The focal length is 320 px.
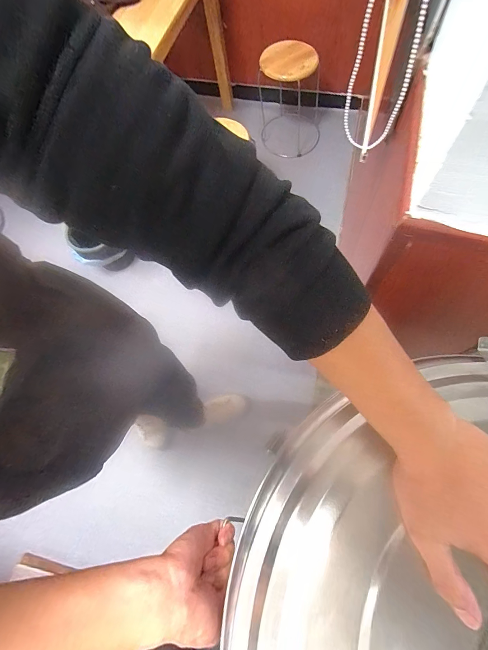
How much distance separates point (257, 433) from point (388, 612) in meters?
1.15

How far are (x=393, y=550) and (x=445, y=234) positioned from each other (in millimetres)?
331

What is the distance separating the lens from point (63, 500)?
1.33 m

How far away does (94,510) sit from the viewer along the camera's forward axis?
1327mm

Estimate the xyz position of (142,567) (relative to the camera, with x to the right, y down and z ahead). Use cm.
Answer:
(-9.1, 22.5, 33.8)

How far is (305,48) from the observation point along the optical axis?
1.24 metres

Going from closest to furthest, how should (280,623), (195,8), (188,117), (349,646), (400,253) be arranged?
(188,117)
(349,646)
(280,623)
(400,253)
(195,8)

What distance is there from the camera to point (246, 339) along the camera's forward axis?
4.848 feet

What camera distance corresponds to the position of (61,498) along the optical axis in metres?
1.34

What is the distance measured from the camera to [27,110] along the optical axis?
0.15 m

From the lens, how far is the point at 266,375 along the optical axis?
1.44 metres

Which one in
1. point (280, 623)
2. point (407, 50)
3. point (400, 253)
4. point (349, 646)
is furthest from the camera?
point (407, 50)

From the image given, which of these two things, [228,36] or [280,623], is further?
[228,36]

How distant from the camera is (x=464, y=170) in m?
0.28

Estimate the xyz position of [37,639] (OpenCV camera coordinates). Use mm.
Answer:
(-158, 243, 295)

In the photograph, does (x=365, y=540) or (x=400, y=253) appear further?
(x=400, y=253)

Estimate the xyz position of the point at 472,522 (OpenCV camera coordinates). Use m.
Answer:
(0.186, 0.155, 0.254)

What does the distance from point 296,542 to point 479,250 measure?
0.38m

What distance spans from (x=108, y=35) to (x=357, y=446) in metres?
0.37

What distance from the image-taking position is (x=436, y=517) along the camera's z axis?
25.8 centimetres

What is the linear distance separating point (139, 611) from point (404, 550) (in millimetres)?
238

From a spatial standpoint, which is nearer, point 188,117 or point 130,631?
point 188,117

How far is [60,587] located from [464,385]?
418 mm
